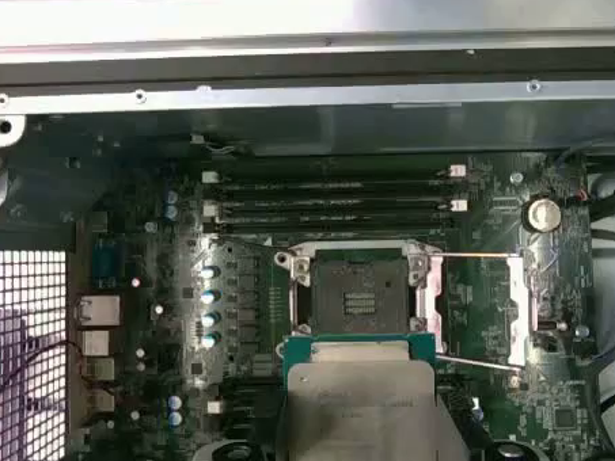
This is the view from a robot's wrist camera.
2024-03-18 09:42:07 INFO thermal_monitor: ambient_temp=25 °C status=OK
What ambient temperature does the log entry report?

25 °C

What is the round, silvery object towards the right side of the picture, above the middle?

A coin cell battery

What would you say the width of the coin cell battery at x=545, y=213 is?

It measures about 0.023 m.

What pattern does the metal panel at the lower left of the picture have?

It has a regular grid of small openings.

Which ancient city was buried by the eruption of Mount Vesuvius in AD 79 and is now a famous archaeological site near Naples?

The city was Pompeii.

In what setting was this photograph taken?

It was taken looking into an open metal computer case that contains a green circuit board.

